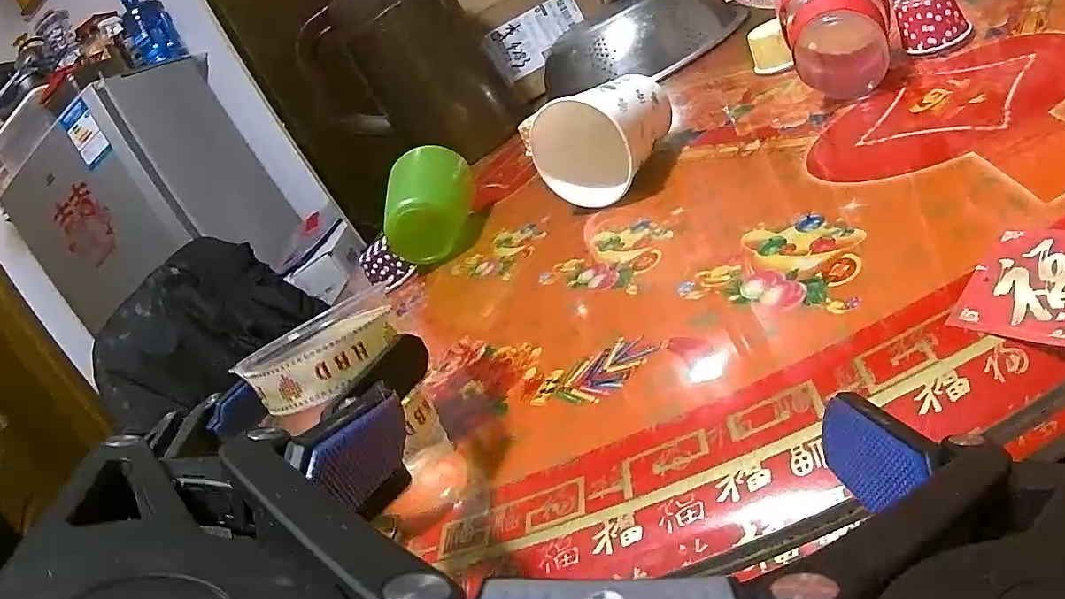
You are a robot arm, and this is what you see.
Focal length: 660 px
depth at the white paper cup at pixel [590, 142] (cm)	39.7
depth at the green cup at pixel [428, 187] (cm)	48.4
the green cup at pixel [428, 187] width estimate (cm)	6.5
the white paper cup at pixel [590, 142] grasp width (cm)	6.7
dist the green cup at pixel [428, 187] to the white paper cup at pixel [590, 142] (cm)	15.4
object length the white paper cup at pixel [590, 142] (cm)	9.4
